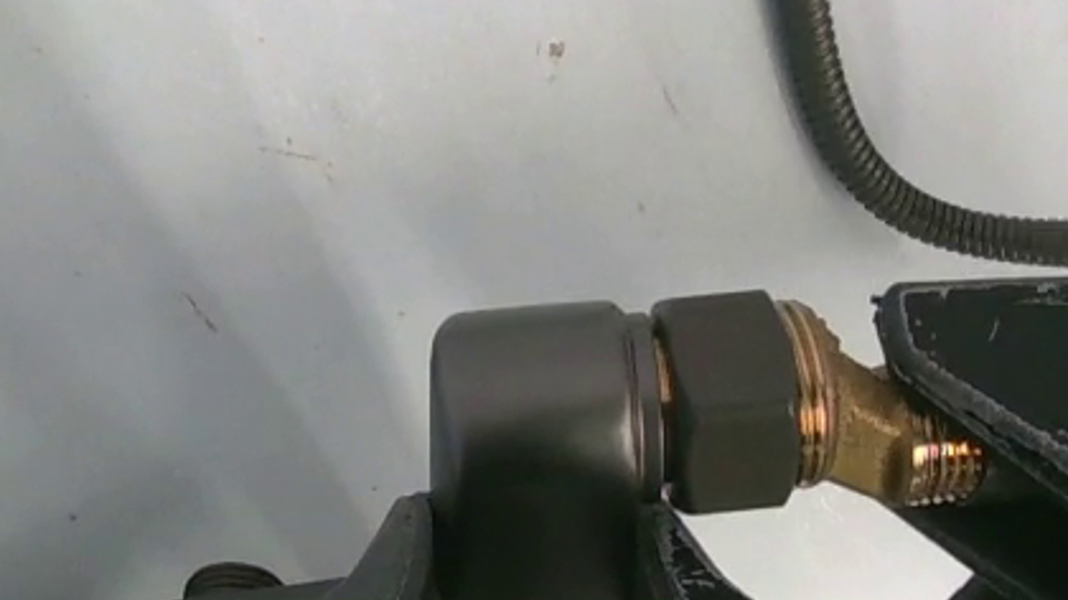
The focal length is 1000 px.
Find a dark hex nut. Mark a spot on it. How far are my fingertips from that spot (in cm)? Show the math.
Where the fingertips would meet: at (545, 500), depth ≈ 14.9 cm
Dark hex nut: at (733, 430), depth ≈ 12.5 cm
Forward = object depth - fingertip depth = 12.5 - 14.9 = -2.4 cm
Right of the fingertips ≈ 2.4 cm
Down from the fingertips ≈ -1.2 cm
Total distance = √(forward² + right² + down²) = √((-2.4)² + 2.4² + (-1.2)²) = 3.6 cm
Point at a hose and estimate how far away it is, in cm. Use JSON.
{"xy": [1015, 240], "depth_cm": 29.0}
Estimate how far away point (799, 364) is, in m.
0.13
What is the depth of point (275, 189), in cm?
21.1
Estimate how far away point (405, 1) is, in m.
0.22
